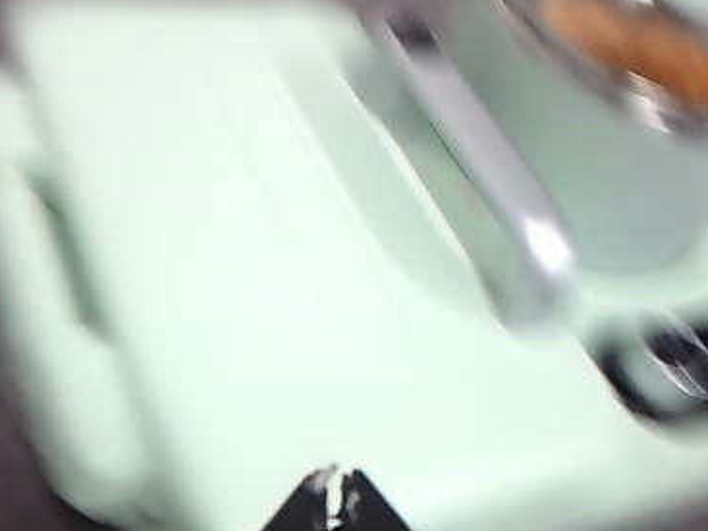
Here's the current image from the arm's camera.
Find the distance between the surface at (556, 138) and the surface at (41, 261). In millimetres, please.
205
Distance of the surface at (406, 124) relative to the surface at (444, 190) in millimetres?
36
Seen from the camera, which is farther off, the surface at (556, 138) or the surface at (232, 485)?
surface at (556, 138)
Say which is nearer to the lens: the surface at (444, 190) or the surface at (41, 261).
surface at (41, 261)
In terms of distance to the camera, which is greater: the surface at (431, 298) or the surface at (406, 124)?
surface at (406, 124)
Guess how far the surface at (10, 89) is from the lens. In millimetres, please.
340
how far is the surface at (10, 89) from the surface at (431, 298) in real life
In millimetres, please.
181
